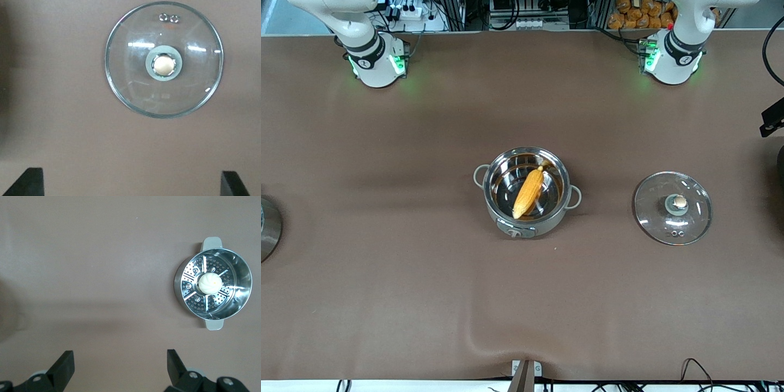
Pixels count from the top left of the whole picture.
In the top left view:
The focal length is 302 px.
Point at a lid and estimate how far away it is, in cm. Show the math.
Pixel: (134, 77)
Edges: (104, 59), (224, 59)
Size in pixels = 224 - 104 = 120 px
Actual size ≈ 24.3 cm
Distance from the camera = focal length · actual size / size in pixels = 302 · 24.3 / 120 = 61.2 cm
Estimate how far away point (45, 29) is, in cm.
60.6
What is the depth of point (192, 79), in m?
0.620
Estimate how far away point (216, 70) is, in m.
0.615
